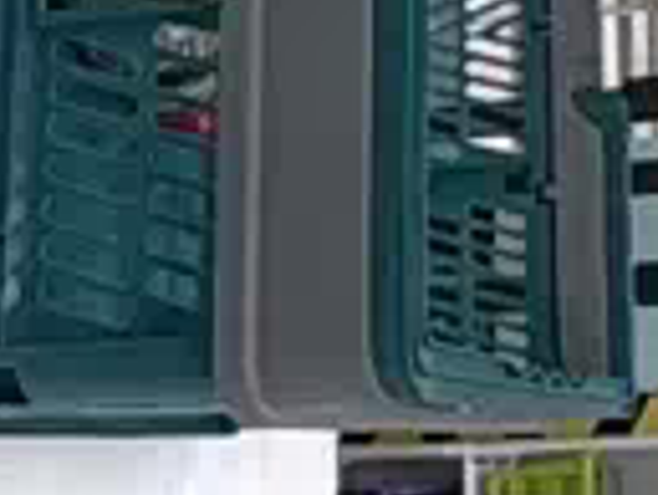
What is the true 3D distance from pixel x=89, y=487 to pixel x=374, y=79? About 28.9 cm, straight-line.
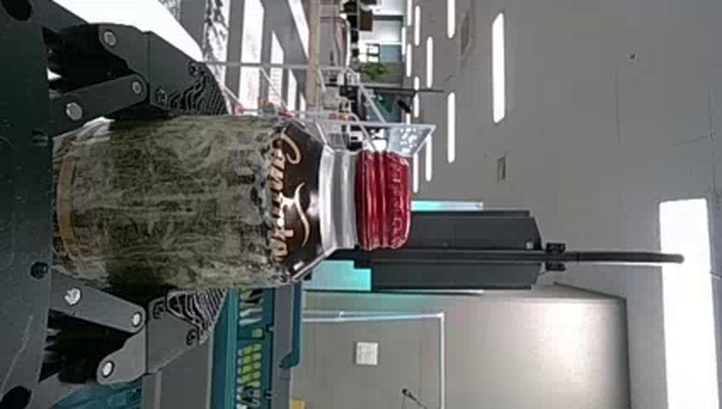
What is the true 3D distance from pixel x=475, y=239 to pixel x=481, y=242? About 2.4 cm, straight-line.
